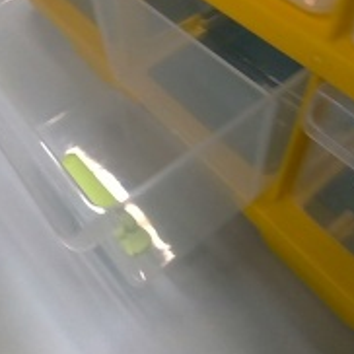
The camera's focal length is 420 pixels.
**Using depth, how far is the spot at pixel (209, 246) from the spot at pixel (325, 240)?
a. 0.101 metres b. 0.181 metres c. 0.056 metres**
c

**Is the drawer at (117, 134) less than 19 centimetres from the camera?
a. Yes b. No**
b

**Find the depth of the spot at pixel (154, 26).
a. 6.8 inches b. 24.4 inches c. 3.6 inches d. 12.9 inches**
a

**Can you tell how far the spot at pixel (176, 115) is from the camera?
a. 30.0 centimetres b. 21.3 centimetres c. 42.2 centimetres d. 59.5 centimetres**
b

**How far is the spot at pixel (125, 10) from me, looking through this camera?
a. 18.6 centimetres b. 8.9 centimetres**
a

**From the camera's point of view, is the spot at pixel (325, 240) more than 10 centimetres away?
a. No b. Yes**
b

